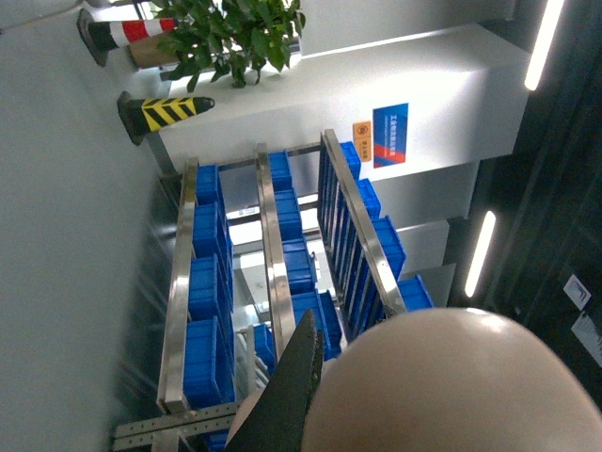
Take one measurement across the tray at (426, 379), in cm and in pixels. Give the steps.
True size ≈ 4.8 cm
Edge pixels: (322, 379), (577, 379)
Size in the image = 577 - 322 = 255 px
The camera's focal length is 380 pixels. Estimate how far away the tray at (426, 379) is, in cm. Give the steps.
Depth = focal length · true size / size in the image = 380 · 4.8 / 255 = 7.2 cm
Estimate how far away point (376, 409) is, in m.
0.068
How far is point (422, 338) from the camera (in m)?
0.077
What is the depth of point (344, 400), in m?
0.072
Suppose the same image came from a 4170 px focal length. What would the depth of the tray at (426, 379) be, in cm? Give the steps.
Depth = focal length · true size / size in the image = 4170 · 4.8 / 255 = 78.5 cm
